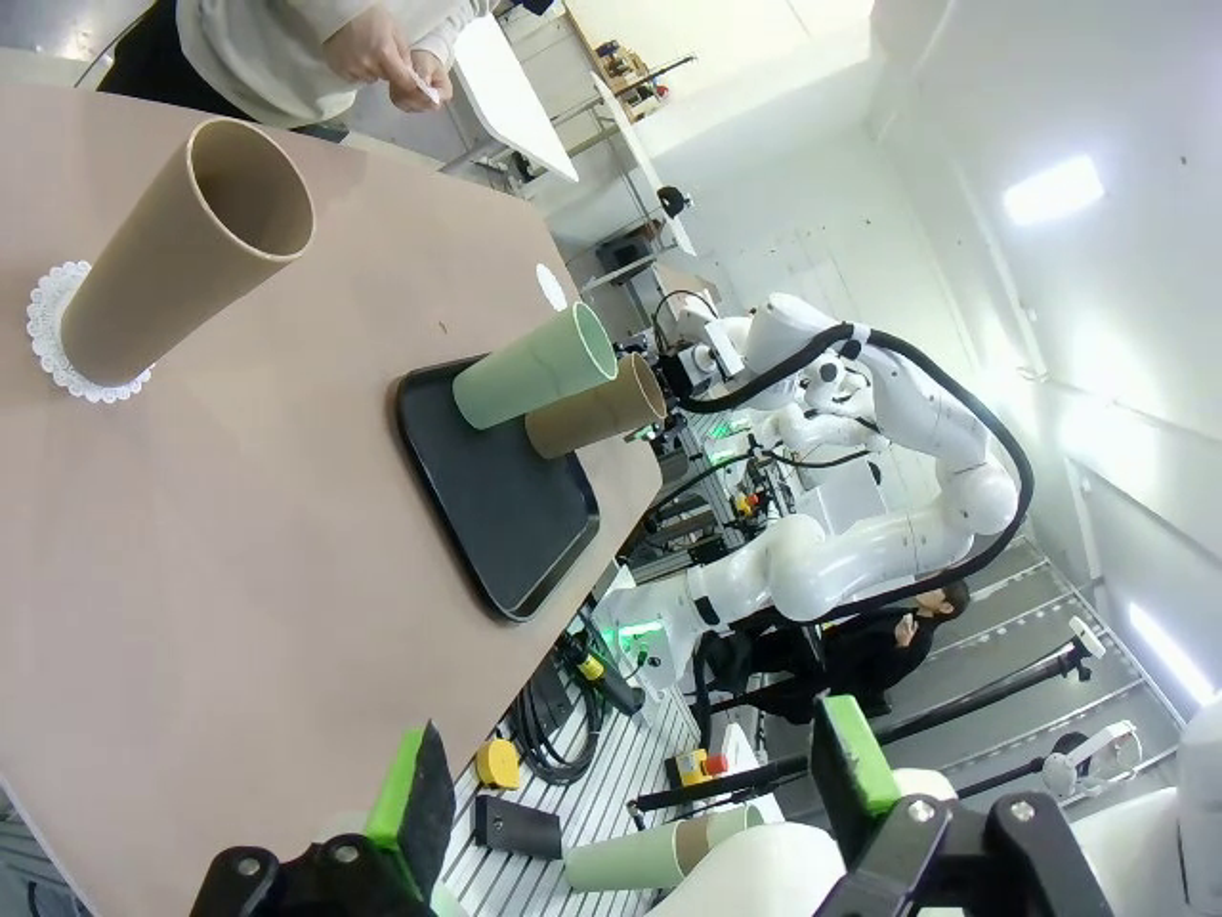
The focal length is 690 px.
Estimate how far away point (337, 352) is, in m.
0.555
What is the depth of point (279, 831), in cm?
32.8
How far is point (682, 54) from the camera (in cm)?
424.2
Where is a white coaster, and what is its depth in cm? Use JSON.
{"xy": [48, 300], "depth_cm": 30.0}
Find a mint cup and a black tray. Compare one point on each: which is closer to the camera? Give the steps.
Mint cup: pixel (566, 358), depth: about 64.6 cm
Black tray: pixel (520, 511), depth: about 74.8 cm
Depths: 64.6 < 74.8
Closer to the camera: mint cup
